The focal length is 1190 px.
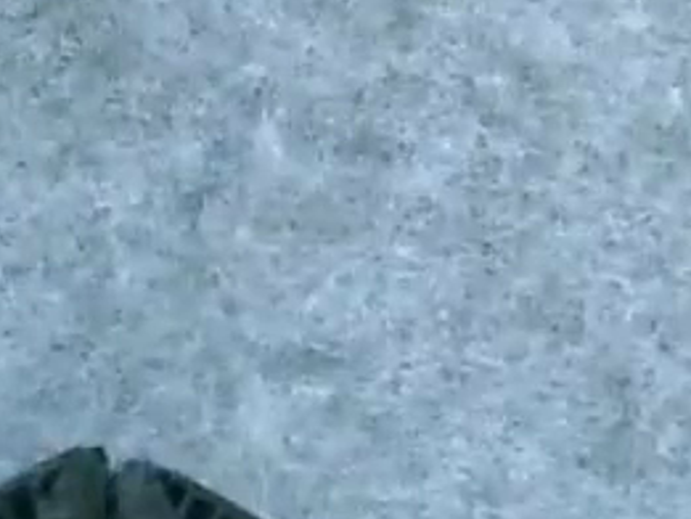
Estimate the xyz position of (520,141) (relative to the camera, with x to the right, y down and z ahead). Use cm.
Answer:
(2.2, -1.5, 15.0)

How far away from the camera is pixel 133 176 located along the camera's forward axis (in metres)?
0.14

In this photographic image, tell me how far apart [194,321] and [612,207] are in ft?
0.17

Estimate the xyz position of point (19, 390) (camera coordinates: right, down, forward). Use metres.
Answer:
(-0.037, 0.015, 0.135)

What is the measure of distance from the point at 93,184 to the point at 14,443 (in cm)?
3.2

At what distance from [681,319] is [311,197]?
0.155ft

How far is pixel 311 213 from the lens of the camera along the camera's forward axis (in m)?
0.15

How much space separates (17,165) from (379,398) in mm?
51

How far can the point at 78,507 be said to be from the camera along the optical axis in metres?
0.11

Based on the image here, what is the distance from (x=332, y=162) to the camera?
149mm

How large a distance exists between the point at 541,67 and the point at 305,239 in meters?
0.04

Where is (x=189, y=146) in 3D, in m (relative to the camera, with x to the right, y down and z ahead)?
(-0.019, -0.014, 0.147)

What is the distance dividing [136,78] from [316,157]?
2.4 cm

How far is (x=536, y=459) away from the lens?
0.471 ft

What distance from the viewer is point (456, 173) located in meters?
0.15

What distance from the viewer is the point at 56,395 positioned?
5.31 inches

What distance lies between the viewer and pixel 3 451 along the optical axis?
134 millimetres

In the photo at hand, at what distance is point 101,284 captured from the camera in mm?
138
